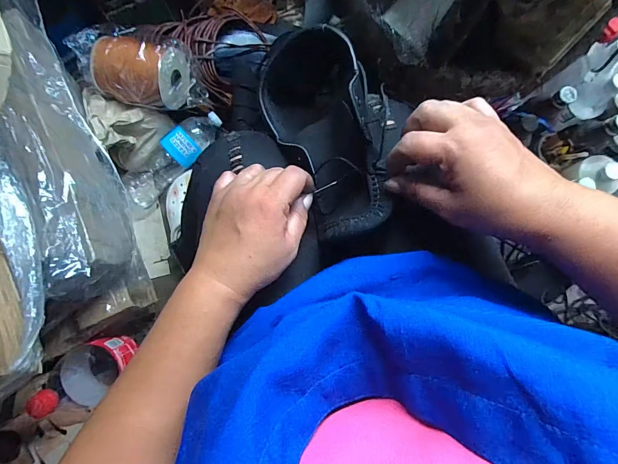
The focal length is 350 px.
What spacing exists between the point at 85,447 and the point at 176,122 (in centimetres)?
63.0

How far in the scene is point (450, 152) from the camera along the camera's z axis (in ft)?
0.815

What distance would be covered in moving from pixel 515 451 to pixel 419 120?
215 mm

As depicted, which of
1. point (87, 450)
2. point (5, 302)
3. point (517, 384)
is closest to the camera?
point (517, 384)

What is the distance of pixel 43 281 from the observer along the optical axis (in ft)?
1.107

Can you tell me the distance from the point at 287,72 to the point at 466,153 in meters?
0.211

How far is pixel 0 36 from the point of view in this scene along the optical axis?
288 millimetres

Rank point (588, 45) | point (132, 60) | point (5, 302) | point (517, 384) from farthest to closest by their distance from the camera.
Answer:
point (132, 60) > point (588, 45) > point (5, 302) > point (517, 384)

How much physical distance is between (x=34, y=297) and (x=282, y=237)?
0.244 meters

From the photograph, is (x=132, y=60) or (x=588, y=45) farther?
(x=132, y=60)

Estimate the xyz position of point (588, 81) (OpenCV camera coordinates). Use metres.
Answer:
(0.513, -0.278, 0.667)

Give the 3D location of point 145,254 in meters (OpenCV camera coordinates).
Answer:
(-0.352, 0.049, 0.753)

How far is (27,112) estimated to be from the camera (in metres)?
0.452

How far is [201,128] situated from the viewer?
0.720m

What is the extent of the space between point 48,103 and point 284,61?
1.179ft

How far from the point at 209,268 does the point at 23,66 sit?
441 mm

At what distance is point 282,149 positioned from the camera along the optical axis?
0.374 metres

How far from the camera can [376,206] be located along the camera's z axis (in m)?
0.312

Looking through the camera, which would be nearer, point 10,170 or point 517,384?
point 517,384

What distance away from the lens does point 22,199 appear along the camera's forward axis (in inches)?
13.72

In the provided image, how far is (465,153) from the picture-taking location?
0.796ft

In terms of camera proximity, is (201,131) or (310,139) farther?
(201,131)

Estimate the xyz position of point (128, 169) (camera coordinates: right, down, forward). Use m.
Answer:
(-0.368, -0.128, 0.712)
